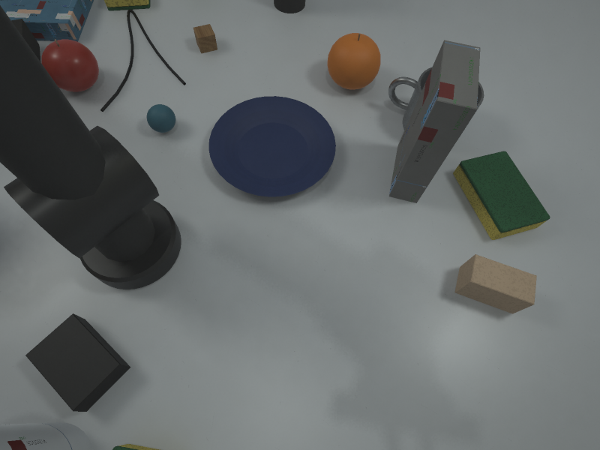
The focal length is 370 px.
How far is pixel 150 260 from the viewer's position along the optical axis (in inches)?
16.79

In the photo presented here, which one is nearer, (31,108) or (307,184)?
(31,108)

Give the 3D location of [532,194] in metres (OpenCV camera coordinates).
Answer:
(0.313, -0.041, 0.499)

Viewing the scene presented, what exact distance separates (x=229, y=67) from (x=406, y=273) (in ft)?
1.44

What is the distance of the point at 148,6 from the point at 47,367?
2.045 ft

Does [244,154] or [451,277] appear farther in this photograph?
[244,154]

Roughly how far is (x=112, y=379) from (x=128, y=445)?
0.07 meters

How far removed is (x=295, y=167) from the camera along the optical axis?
53.2cm

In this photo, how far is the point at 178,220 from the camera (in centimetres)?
49.0

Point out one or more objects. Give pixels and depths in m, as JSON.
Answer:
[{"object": "box", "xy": [496, 284], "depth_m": 0.422}, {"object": "sponge", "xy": [499, 195], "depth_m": 0.496}]

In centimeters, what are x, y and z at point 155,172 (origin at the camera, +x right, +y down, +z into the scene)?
(-20.3, -7.4, 52.3)

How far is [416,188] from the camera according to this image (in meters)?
0.49

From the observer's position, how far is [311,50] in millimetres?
651

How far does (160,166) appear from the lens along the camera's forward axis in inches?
20.75

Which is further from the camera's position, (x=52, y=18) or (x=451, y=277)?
(x=52, y=18)

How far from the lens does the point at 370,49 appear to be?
21.74 inches

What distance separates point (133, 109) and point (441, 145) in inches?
17.85

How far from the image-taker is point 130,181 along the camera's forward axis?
13.17 inches
